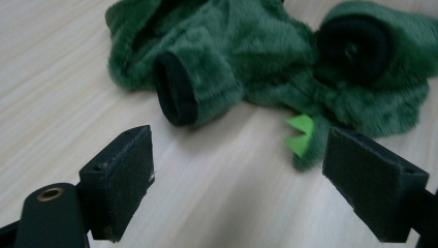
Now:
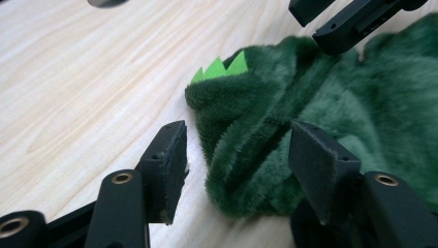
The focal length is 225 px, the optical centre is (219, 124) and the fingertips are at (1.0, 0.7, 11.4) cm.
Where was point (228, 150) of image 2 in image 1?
[122, 40]
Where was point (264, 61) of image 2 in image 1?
out of view
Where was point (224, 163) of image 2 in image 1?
[120, 50]
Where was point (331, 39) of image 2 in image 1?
out of view
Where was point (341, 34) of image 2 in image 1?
out of view
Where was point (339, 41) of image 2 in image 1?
out of view
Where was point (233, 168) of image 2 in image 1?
[127, 55]
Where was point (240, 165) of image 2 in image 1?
[133, 53]
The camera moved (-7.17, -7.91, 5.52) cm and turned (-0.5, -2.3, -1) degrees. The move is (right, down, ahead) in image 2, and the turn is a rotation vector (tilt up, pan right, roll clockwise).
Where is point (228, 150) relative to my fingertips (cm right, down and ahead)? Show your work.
In image 1: (122, 40)
Lens distortion: small
With the camera's turn undone = (122, 40) rotated by (0.5, 2.3, 1) degrees = (134, 38)
Disparity in y = 38 - 150 = -112 px
Pixels from centre = 38 - 124 = -86 px
Depth = (focal length * move down - pixels from centre * move ahead) / disparity = (225 * (-7.91) - (-86) * 5.52) / (-112) = (-1779.75 - (-474.72)) / (-112) = -1305.03 / (-112) = 11.7 cm
Right of the camera = (x - centre x) * depth / focal length = (228 - 219) * 11.7 / 225 = 0.5 cm
Down from the camera = (y - centre y) * depth / focal length = (150 - 124) * 11.7 / 225 = 1.4 cm
Offset = (right, down, depth) - fingertips = (0.5, 1.4, 11.7) - (1.0, 0.7, 11.4) = (-0.5, 0.7, 0.3) cm
Between the fingers? yes
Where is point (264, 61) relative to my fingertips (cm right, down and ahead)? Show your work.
In image 1: out of view, so can't triangulate
Depth by eye ≈ 12.8 cm
Right of the camera = (x - centre x) * depth / focal length = (264 - 219) * 12.8 / 225 = 2.6 cm
Down from the camera = (y - centre y) * depth / focal length = (61 - 124) * 12.8 / 225 = -3.6 cm
Offset = (right, down, depth) - fingertips = (2.6, -3.6, 12.8) - (1.0, 0.7, 11.4) = (1.6, -4.3, 1.4) cm
Between the fingers? no
